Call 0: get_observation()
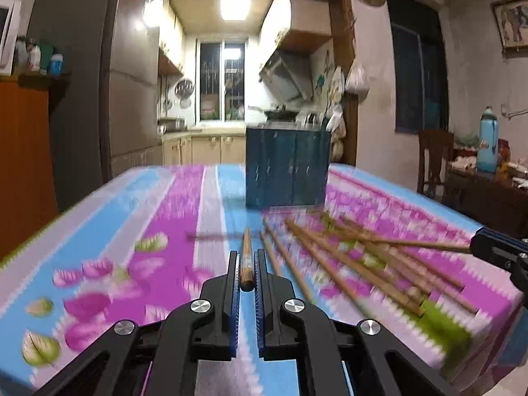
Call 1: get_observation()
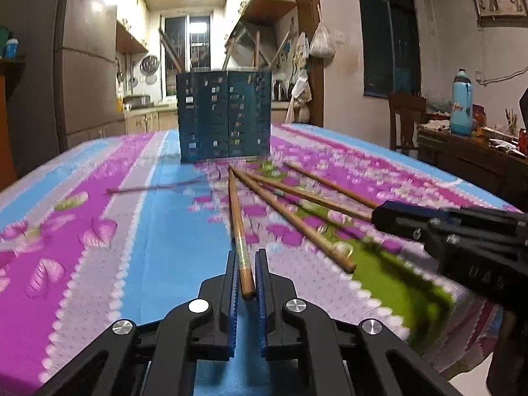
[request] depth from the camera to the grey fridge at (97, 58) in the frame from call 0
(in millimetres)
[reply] ~764 mm.
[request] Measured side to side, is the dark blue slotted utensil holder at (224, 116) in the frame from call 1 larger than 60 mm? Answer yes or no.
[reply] Yes.
